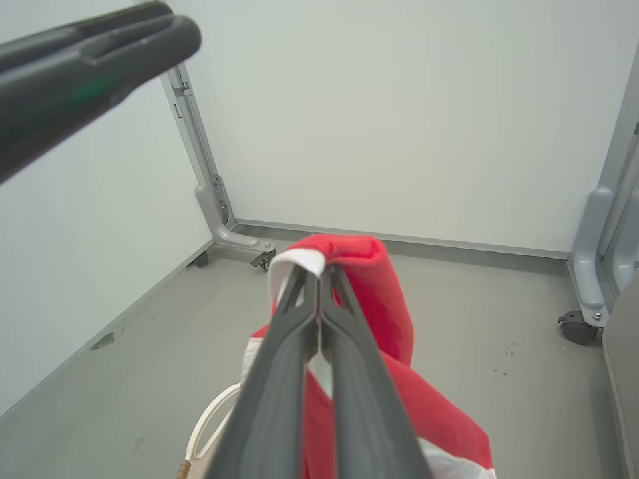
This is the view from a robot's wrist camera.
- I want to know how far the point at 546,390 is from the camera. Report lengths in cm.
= 54.6
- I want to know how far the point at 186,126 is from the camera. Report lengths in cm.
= 82.8
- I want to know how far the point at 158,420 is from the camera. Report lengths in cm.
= 59.9
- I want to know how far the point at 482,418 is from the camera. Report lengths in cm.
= 52.4
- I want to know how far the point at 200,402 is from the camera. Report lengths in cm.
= 62.1
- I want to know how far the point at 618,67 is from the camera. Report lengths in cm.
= 52.7
